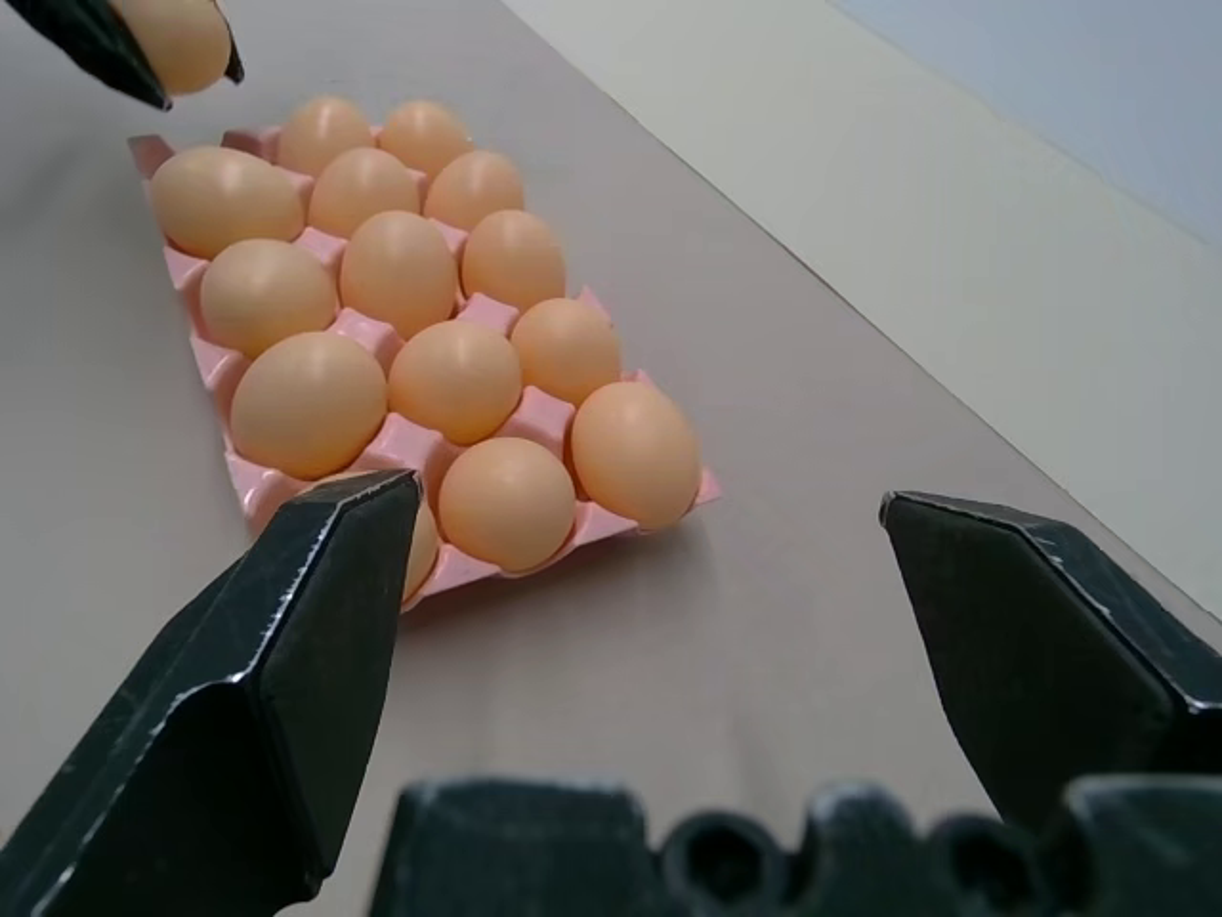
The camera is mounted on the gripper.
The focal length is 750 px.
Prompt: Tell me how wide the egg at (506, 501) is.
Response: About 38mm across.

